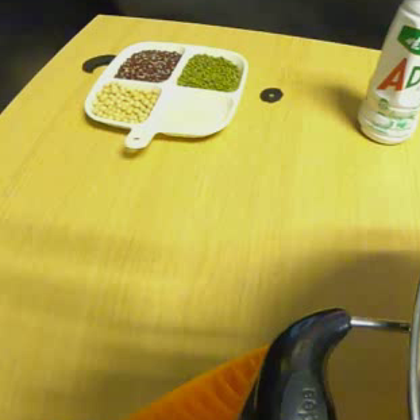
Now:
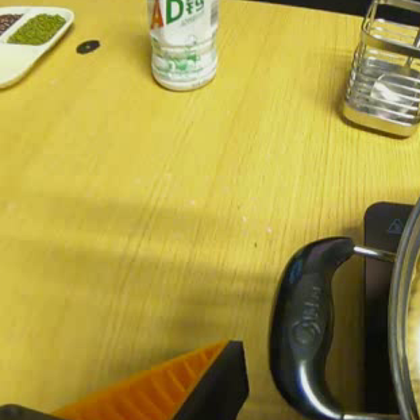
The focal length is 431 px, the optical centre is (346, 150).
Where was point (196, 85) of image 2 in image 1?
[404, 140]
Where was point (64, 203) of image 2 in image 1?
[350, 256]
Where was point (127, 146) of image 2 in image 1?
[378, 198]
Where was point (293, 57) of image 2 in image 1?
out of view
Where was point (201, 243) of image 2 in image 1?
out of view
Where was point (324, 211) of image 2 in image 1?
out of view
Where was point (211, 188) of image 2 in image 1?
out of view
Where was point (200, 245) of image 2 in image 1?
out of view
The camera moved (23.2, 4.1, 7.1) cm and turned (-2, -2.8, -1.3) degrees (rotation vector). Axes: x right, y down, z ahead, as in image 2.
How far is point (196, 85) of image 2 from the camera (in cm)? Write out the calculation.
In image 1: (404, 140)
Lens distortion: too large to triangulate
Depth ≈ 39.4 cm
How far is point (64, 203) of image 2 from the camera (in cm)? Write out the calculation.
In image 1: (350, 256)
Lens distortion: too large to triangulate
Depth ≈ 27.5 cm
